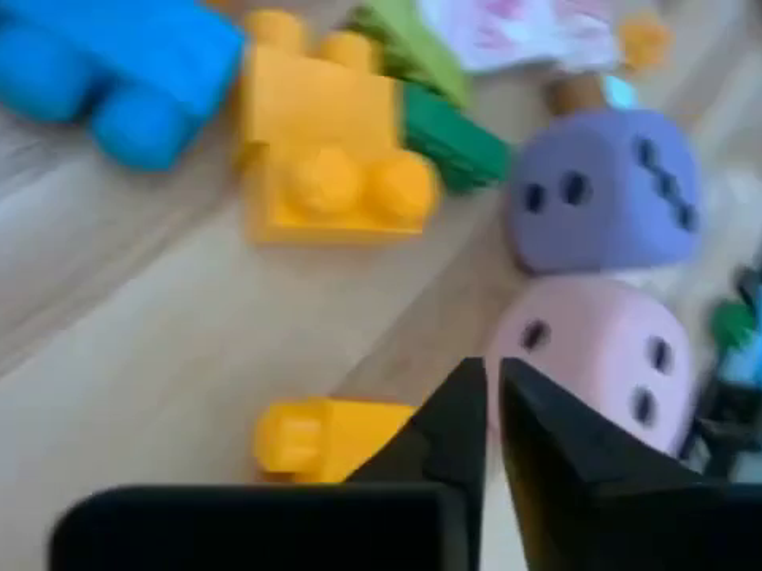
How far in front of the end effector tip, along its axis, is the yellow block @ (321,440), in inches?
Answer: 2.5 in
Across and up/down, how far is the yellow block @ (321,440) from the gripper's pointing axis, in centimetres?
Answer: left 5.8 cm, down 6.2 cm
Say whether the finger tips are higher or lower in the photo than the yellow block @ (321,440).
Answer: higher
